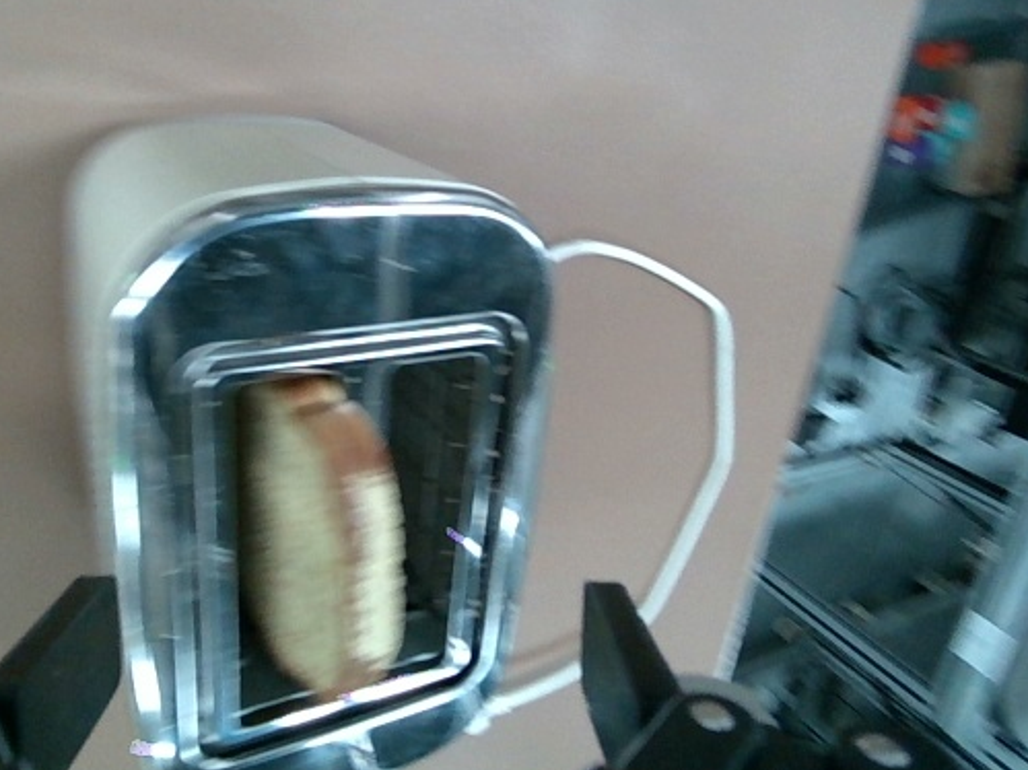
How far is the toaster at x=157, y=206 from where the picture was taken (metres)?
0.239
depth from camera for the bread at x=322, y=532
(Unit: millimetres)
234
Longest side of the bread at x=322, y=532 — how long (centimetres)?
10.5
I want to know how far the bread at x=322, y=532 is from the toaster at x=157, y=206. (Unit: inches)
4.3
